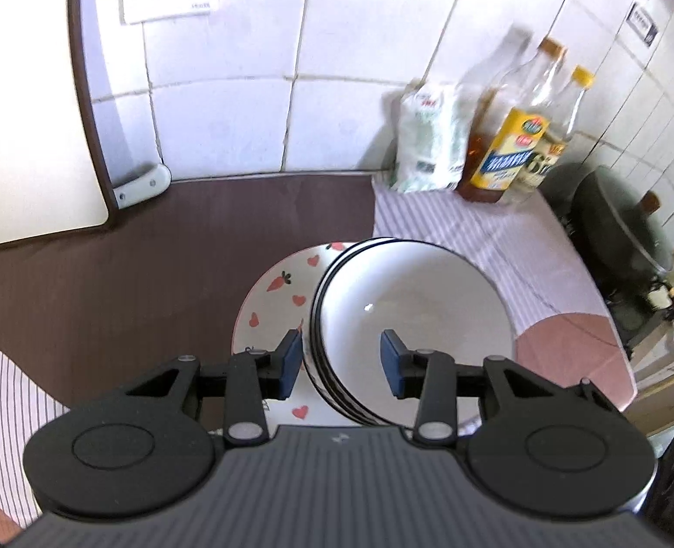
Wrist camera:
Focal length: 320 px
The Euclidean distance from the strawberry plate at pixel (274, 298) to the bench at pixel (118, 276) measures 17.0 centimetres.
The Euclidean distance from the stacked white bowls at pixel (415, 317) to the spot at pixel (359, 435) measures 13.3 centimetres.
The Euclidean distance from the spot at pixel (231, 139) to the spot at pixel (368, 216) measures 17.8 centimetres.
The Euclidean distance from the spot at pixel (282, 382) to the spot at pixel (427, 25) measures 35.8 centimetres.
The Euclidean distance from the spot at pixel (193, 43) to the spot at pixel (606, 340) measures 62.3 centimetres.
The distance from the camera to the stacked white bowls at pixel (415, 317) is 18.7 centimetres.
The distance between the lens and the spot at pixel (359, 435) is 6.1 centimetres.
